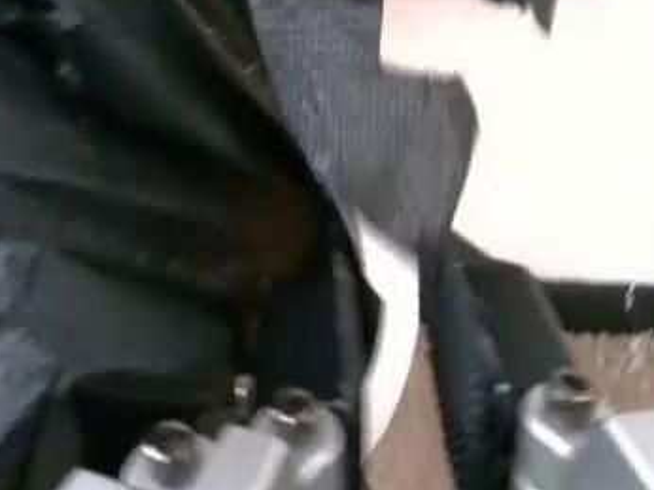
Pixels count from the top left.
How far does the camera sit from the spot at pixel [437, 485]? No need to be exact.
576 millimeters.

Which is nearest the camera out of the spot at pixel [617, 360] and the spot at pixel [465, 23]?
The spot at pixel [465, 23].

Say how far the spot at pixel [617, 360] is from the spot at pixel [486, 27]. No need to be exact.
297 millimeters.

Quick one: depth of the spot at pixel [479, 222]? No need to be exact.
562 millimeters.

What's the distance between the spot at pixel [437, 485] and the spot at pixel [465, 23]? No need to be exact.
319 millimeters.

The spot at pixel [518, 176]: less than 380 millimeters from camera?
No.

